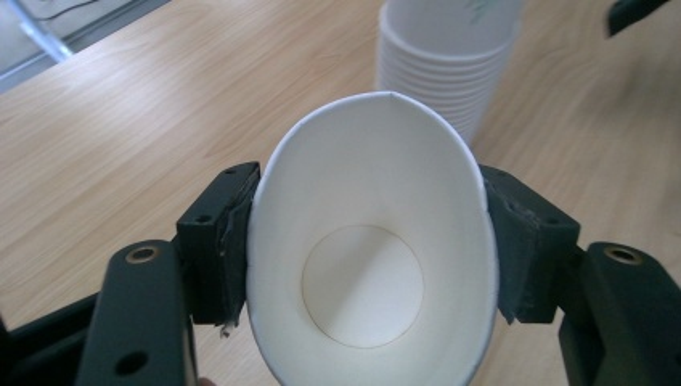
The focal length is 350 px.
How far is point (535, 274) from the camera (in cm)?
7.6
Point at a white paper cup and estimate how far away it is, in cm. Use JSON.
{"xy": [375, 280], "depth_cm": 12.5}
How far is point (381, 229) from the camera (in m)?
0.136
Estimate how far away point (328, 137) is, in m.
0.102
